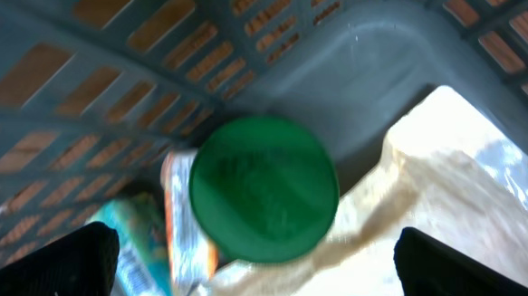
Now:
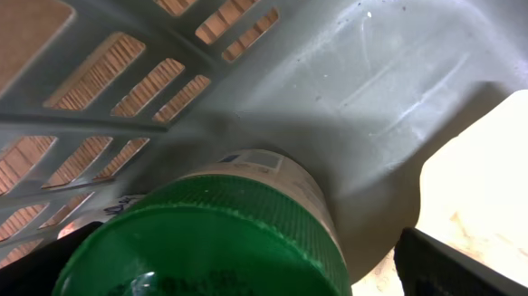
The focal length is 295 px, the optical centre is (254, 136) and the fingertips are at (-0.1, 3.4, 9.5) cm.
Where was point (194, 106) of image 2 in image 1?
[244, 91]
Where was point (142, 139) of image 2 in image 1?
[209, 110]
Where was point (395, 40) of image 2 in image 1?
[373, 55]
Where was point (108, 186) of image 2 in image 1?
[181, 143]
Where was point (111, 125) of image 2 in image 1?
[203, 95]
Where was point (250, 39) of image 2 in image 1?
[278, 52]
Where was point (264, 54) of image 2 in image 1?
[288, 61]
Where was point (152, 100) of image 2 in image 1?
[225, 82]
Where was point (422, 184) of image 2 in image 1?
[384, 145]
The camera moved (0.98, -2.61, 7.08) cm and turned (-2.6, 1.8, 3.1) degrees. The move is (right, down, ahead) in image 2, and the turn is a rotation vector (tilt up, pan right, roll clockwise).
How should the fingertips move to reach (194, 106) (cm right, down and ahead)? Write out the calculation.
Match in image 1: (244, 91)
Lens distortion: small
With the camera's turn undone = (244, 91) rotated by (2.6, -1.8, -3.1) degrees = (232, 78)
Disparity in x = 232 - 194 = 38 px
Pixels from centre = 232 - 254 = -22 px
Depth = (focal length * move right - pixels from centre * move ahead) / disparity = (295 * 0.98 - (-22) * 7.08) / 38 = (289.1 - (-155.76)) / 38 = 444.86 / 38 = 11.7 cm
Right of the camera = (x - centre x) * depth / focal length = (194 - 254) * 11.7 / 295 = -2.4 cm
Down from the camera = (y - centre y) * depth / focal length = (106 - 136) * 11.7 / 295 = -1.2 cm
Offset = (right, down, depth) - fingertips = (-2.4, -1.2, 11.7) - (-0.1, 3.4, 9.5) = (-2.3, -4.6, 2.2) cm
Is that point where the fingertips would close? no
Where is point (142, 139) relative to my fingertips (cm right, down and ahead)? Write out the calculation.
Match in image 1: (209, 110)
Lens distortion: small
With the camera's turn undone = (209, 110) rotated by (2.6, -1.8, -3.1) degrees = (198, 99)
Disparity in x = 198 - 142 = 56 px
Pixels from centre = 198 - 254 = -56 px
Depth = (focal length * move right - pixels from centre * move ahead) / disparity = (295 * 0.98 - (-56) * 7.08) / 56 = (289.1 - (-396.48)) / 56 = 685.58 / 56 = 12.2 cm
Right of the camera = (x - centre x) * depth / focal length = (142 - 254) * 12.2 / 295 = -4.6 cm
Down from the camera = (y - centre y) * depth / focal length = (139 - 136) * 12.2 / 295 = 0.1 cm
Offset = (right, down, depth) - fingertips = (-4.6, 0.1, 12.2) - (-0.1, 3.4, 9.5) = (-4.5, -3.3, 2.7) cm
Is that point where the fingertips would close? no
